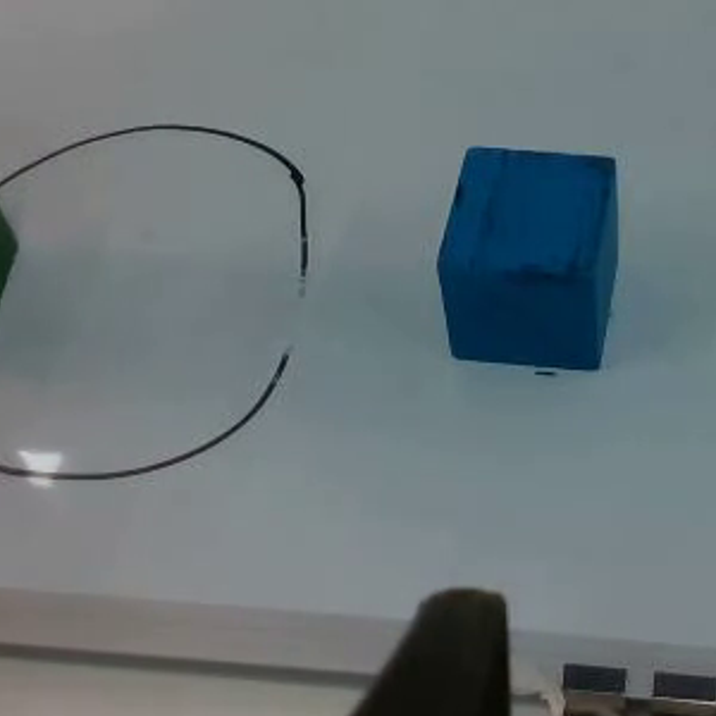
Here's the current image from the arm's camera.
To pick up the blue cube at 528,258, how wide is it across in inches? 2.2 inches
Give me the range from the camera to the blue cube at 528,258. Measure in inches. 16.9 inches
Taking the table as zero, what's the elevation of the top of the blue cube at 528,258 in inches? 2.2 inches
